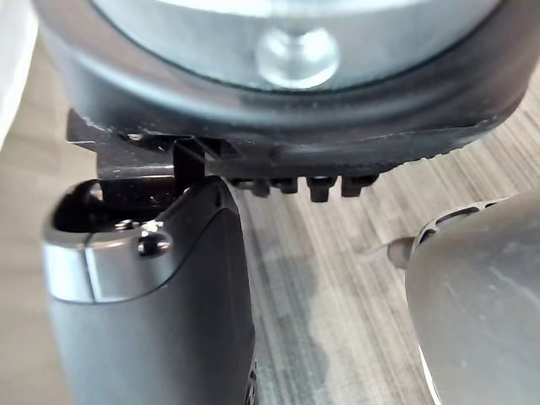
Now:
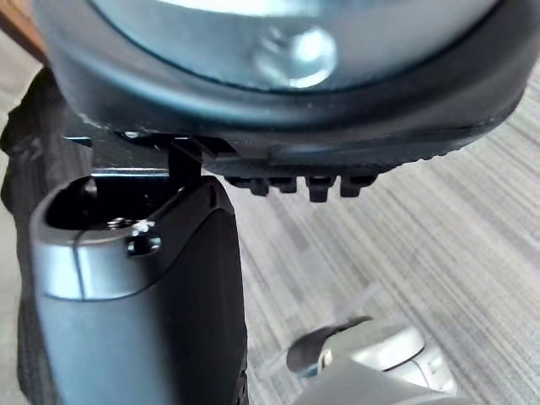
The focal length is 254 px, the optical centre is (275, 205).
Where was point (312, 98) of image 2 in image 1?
moved
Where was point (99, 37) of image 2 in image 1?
moved
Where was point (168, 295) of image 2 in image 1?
on the gripper
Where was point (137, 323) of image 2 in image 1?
moved
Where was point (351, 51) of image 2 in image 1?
moved
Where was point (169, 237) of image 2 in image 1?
on the gripper
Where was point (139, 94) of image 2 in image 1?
moved
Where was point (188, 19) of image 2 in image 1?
moved
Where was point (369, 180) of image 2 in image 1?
on the gripper
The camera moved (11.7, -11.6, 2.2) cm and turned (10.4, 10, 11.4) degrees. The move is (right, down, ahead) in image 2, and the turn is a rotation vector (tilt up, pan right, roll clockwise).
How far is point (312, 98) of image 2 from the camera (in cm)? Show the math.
In image 1: it moved, so can't triangulate
Depth: about 5.1 cm
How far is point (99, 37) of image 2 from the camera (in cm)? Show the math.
In image 1: it moved, so can't triangulate
Depth: about 4.5 cm
